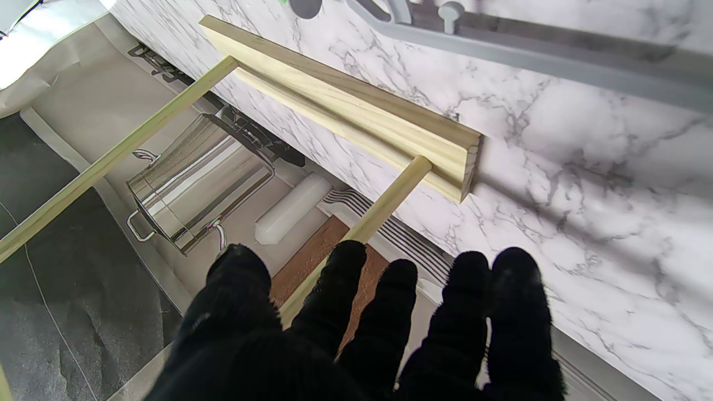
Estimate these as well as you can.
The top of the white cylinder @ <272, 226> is 15.5 cm above the countertop.
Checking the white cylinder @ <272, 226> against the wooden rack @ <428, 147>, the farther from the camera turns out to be the white cylinder.
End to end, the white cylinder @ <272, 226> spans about 16.2 cm.
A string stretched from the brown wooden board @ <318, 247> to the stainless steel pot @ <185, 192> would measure 32.1 cm.
